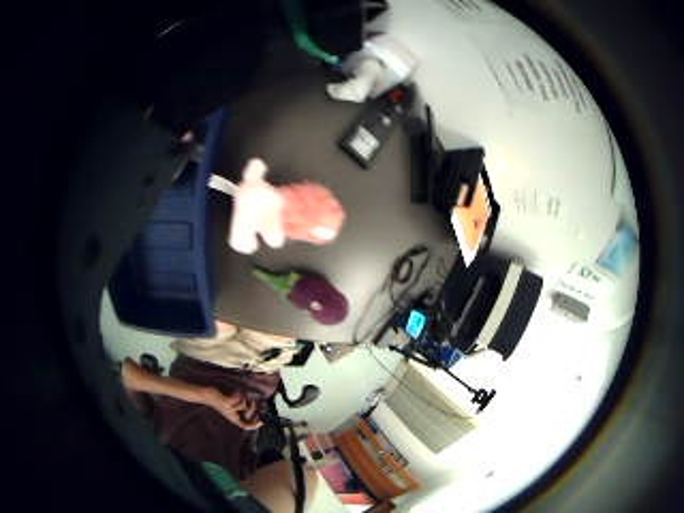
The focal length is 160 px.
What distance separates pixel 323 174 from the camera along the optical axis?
1.002ft

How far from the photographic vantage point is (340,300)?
0.313 meters

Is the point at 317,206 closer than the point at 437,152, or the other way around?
the point at 317,206

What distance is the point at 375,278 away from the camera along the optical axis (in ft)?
1.471

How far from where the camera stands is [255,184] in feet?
0.623

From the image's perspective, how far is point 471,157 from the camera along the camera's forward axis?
37.2cm

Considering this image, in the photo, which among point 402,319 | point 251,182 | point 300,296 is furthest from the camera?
point 402,319

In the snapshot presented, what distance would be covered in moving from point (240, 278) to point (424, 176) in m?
0.533

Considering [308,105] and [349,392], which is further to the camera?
[349,392]

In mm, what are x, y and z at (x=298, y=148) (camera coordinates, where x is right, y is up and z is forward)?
(-92, 187, 267)

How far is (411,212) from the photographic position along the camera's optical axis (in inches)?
17.75

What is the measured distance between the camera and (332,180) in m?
0.318

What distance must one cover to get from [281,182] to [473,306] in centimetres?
115.9

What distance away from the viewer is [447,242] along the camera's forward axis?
598mm

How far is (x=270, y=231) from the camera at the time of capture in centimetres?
19.2

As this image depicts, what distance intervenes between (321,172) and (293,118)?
0.399ft

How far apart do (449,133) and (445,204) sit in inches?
9.71

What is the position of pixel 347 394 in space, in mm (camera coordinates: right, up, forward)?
(4, -2165, 1827)

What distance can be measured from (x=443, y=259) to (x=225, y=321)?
0.754m

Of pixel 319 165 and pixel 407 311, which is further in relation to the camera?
pixel 407 311

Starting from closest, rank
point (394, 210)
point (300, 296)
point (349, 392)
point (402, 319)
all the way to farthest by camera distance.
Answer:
point (300, 296) < point (394, 210) < point (402, 319) < point (349, 392)

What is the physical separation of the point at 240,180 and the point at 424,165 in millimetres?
469

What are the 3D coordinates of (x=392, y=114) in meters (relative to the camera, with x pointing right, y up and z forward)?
(0.109, 0.321, 0.309)
